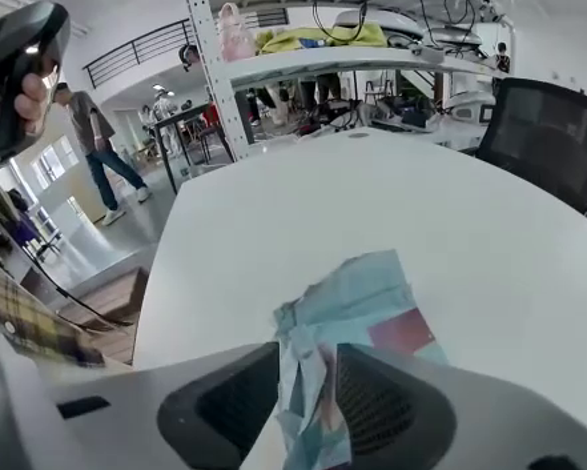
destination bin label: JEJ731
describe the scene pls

A wrist or gripper camera looks over a white table, with two dark gripper pads closing around a crumpled pale blue sheet or wrapper. Behind it are a cluttered metal shelf, a black mesh chair and a bright workspace. A person in jeans is on the left.

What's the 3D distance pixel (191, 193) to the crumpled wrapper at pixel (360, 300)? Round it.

44 centimetres

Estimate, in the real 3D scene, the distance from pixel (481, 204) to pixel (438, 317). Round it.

20 centimetres

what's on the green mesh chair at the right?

The chair is black, not green, and nothing is visible on it.

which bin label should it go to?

Bin JEJ731

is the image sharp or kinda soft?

It's a bit soft, with fine detail smeared, especially in the background.

